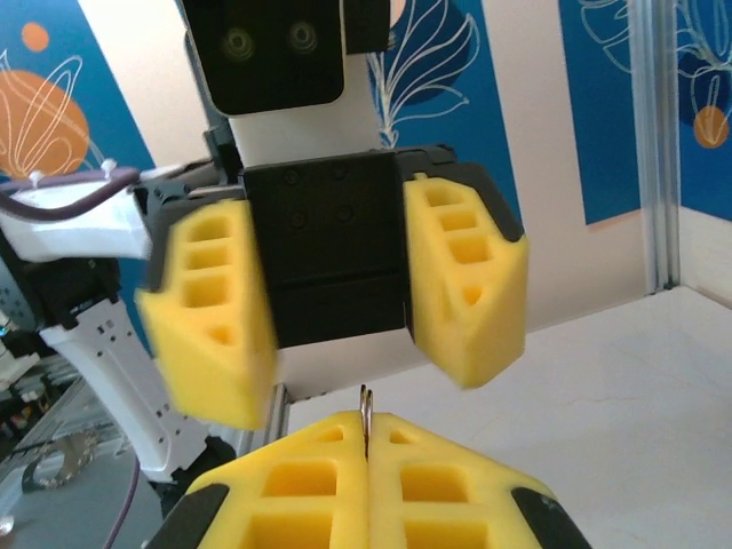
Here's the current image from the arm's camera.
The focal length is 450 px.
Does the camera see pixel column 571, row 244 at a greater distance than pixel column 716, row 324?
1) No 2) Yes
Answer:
2
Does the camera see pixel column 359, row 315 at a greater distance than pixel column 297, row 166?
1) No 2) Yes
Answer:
2
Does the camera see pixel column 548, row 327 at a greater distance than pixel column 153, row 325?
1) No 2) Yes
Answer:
2
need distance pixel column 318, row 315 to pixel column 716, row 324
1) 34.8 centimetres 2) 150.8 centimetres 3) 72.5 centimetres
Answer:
3
